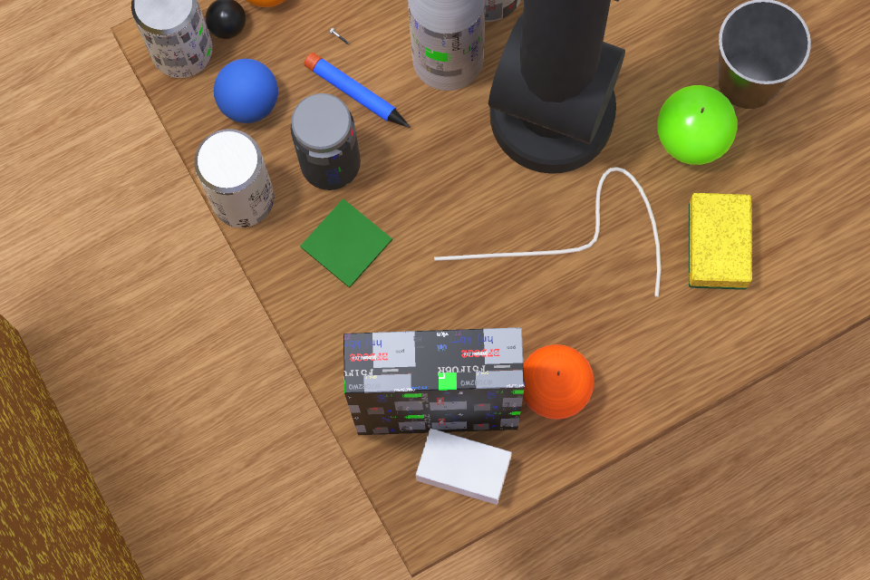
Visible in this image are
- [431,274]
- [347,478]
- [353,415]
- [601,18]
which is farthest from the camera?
[347,478]

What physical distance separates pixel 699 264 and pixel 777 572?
856mm

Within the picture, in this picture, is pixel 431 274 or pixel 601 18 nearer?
pixel 601 18

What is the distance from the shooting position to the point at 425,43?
5.700 ft

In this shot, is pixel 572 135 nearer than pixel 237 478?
Yes

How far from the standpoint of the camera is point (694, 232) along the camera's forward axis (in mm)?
1761

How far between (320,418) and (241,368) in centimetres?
13.9

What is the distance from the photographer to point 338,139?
1.695 metres

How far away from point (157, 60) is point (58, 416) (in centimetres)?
84.6

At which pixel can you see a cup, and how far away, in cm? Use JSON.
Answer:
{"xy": [760, 52], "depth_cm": 183.4}

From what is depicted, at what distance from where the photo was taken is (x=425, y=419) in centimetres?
167.5

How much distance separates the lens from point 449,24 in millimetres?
1674

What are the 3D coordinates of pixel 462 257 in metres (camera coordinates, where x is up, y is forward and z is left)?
(0.033, 1.789, -0.028)

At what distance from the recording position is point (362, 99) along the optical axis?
182.4cm

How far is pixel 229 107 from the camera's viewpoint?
1.786m

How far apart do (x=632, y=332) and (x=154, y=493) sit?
985mm

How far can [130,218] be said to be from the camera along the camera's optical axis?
8.582 feet

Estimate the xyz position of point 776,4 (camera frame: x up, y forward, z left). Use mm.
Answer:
(287, 1749, -342)
